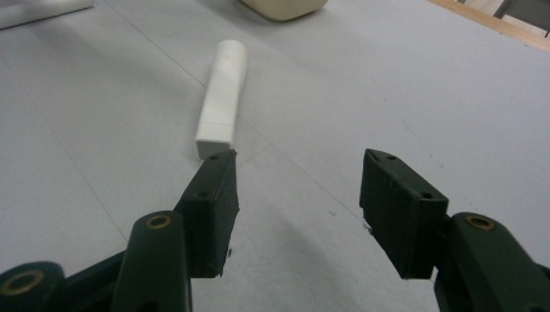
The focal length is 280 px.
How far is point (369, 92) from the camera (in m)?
0.213
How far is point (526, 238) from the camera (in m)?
0.152
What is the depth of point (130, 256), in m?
0.055
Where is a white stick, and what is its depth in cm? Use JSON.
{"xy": [222, 98], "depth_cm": 16.3}
